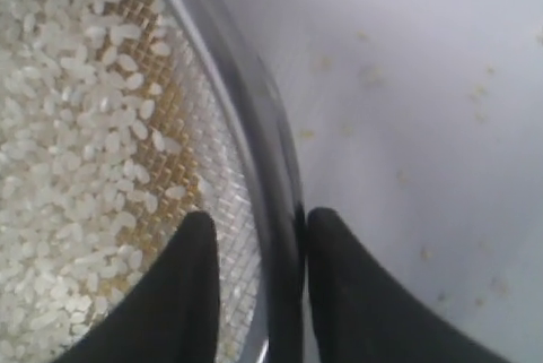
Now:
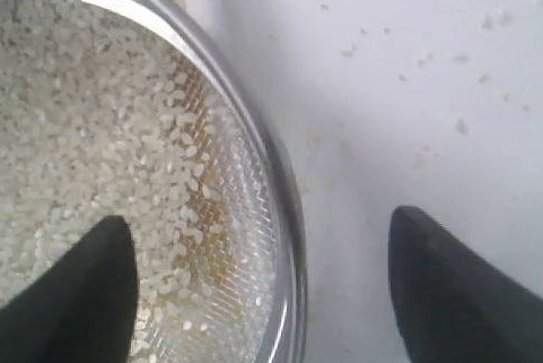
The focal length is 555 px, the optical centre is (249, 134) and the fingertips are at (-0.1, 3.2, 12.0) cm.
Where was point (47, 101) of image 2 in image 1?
out of view
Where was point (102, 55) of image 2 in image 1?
out of view
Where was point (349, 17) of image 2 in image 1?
out of view
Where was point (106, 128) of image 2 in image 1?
[9, 47]
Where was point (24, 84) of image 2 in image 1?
out of view
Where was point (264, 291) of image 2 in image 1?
[246, 279]
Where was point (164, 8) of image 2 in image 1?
out of view
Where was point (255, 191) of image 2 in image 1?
[228, 142]
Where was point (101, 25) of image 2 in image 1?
out of view
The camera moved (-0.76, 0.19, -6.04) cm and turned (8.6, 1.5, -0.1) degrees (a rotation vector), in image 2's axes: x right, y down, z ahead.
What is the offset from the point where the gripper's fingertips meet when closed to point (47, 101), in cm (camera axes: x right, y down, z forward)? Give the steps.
In image 1: out of view, so can't triangulate
Depth: about 17.8 cm
Right of the camera = (x - centre x) * depth / focal length = (47 - 249) * 17.8 / 555 = -6.5 cm
Down from the camera = (y - centre y) * depth / focal length = (101 - 134) * 17.8 / 555 = -1.1 cm
Offset = (right, down, depth) - fingertips = (-6.5, -1.1, 17.8) - (-0.1, 3.2, 12.0) = (-6.4, -4.3, 5.8) cm
Between the fingers? no
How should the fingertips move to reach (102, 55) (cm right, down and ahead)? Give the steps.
In image 1: out of view, so can't triangulate
Depth: about 17.6 cm
Right of the camera = (x - centre x) * depth / focal length = (102 - 249) * 17.6 / 555 = -4.7 cm
Down from the camera = (y - centre y) * depth / focal length = (55 - 134) * 17.6 / 555 = -2.5 cm
Offset = (right, down, depth) - fingertips = (-4.7, -2.5, 17.6) - (-0.1, 3.2, 12.0) = (-4.6, -5.7, 5.6) cm
Between the fingers? no
